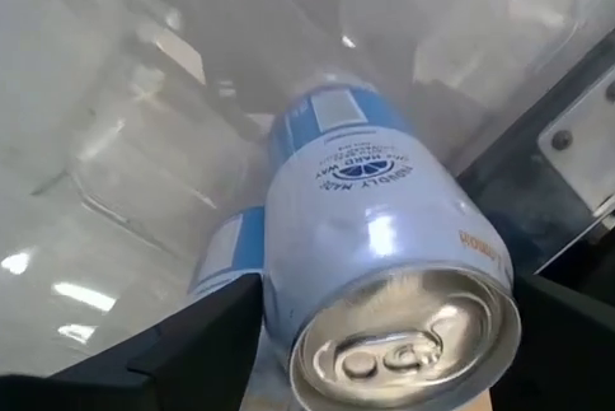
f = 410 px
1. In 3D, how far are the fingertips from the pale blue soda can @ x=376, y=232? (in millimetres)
Something like 28 millimetres.
